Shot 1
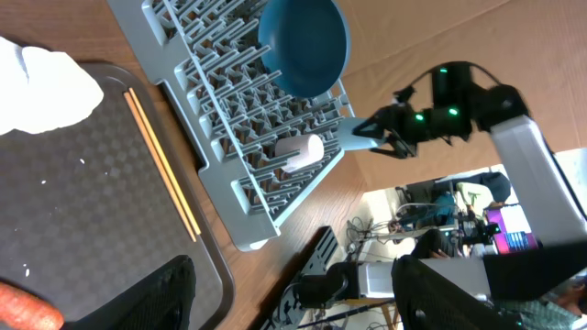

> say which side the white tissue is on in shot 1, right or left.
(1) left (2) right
1
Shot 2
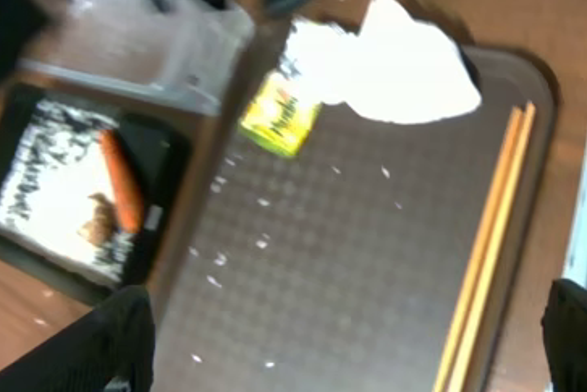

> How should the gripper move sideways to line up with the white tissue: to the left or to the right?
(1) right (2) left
1
